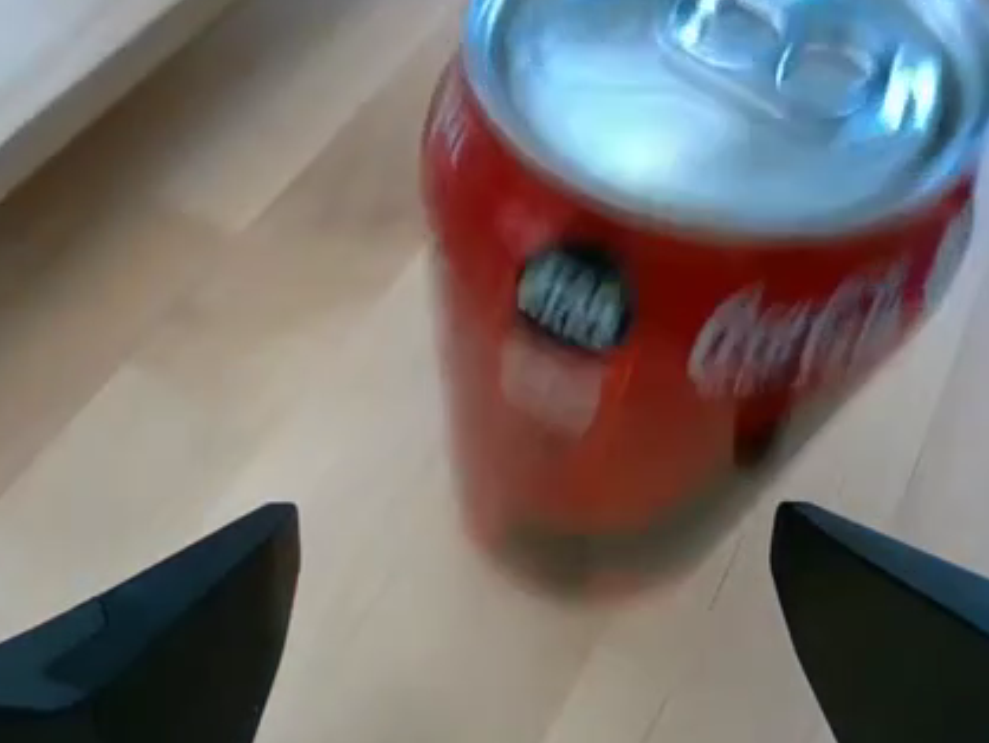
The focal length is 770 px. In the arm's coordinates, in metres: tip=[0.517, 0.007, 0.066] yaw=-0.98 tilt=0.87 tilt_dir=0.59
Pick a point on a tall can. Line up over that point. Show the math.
Tall can: at (703, 133)
Spot straight below the gripper: (504, 640)
Error right in the picture ≈ 0.016 m
Error up in the picture ≈ 0.025 m
Picture right, in the arm's axes = (cos(yaw), sin(yaw)) = (cos(-0.98), sin(-0.98)) = (0.557, -0.830)
Picture up, in the arm's axes = (-sin(yaw), cos(yaw)) = (0.830, 0.557)
Move = error right × picture right + error up × picture up = 0.016 × (0.557, -0.830) + 0.025 × (0.830, 0.557) = (0.030, 0.001) m
Target = tip + move = (0.517, 0.007) + (0.030, 0.001) = (0.547, 0.008) m
Distance to move = √(0.030² + 0.001²) = 0.030 m
Lined up before moving (within 0.02 m)? 0.030 ≥ 0.02, so no
